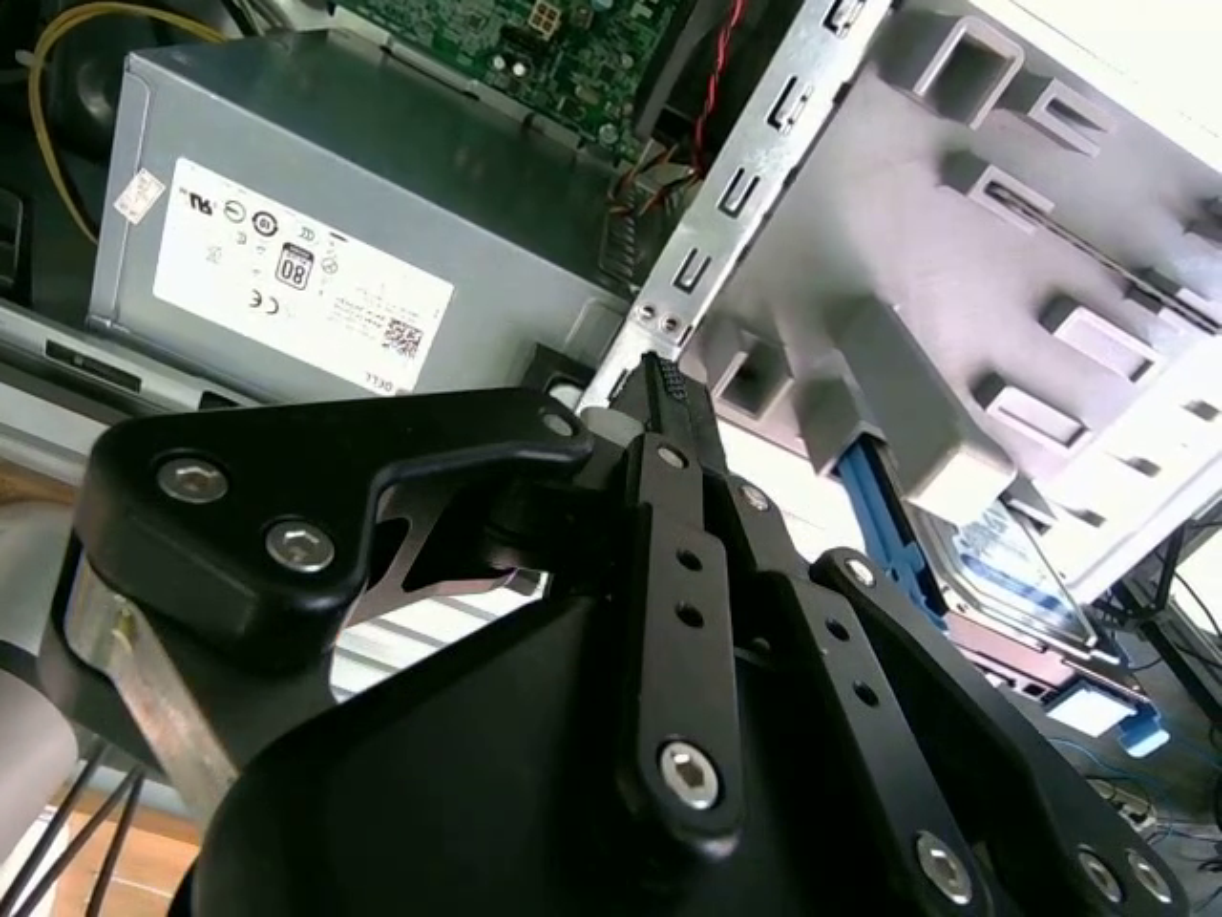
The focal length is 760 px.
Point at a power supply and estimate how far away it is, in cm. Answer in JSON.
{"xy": [346, 251], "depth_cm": 20.5}
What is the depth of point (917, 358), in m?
0.302
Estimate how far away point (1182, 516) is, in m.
0.428
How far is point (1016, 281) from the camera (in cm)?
35.4
